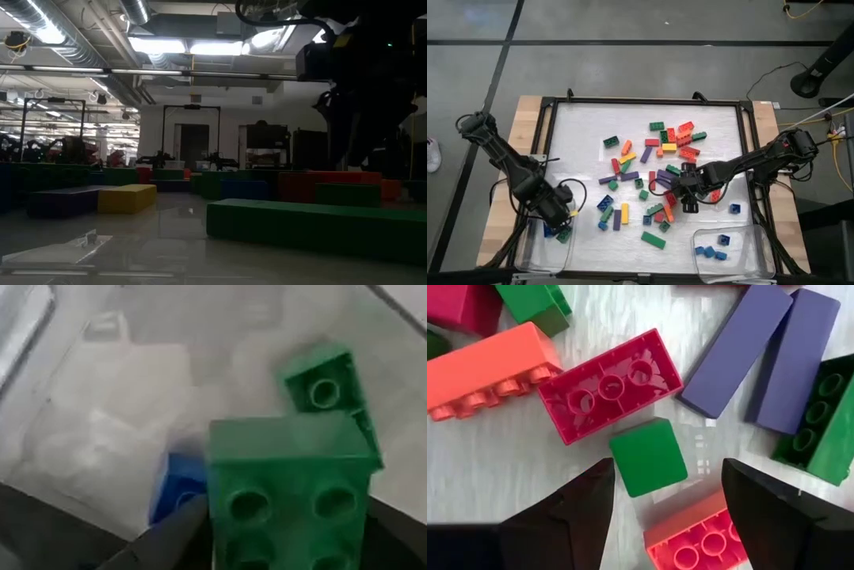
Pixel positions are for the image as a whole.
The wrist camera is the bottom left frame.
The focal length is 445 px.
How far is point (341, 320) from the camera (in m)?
0.207
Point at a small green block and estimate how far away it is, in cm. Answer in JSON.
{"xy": [323, 394], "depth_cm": 20.2}
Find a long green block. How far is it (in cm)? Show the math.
Pixel: (292, 533)
Endpoints: (215, 546), (359, 546)
Apparent span = 359 - 215 = 144 px
Real span: about 2.9 cm
Distance from the camera = focal length * real span / apparent span = 445 * 2.9 / 144 = 9.0 cm
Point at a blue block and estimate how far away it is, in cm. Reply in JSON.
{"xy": [181, 482], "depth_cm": 21.0}
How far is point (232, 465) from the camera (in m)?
0.083
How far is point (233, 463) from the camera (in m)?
0.083
